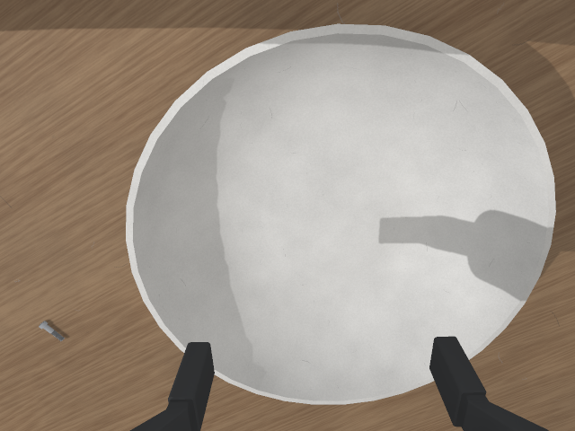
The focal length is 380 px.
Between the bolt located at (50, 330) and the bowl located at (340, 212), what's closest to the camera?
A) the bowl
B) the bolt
A
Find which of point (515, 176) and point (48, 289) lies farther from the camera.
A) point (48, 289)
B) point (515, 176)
A
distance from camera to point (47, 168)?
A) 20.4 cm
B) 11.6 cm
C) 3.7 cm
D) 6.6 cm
A
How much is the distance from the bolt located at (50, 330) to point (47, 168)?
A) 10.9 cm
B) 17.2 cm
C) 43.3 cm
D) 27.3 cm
A
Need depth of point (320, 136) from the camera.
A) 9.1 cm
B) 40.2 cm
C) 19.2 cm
C
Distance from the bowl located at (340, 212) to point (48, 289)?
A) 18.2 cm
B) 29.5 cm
A
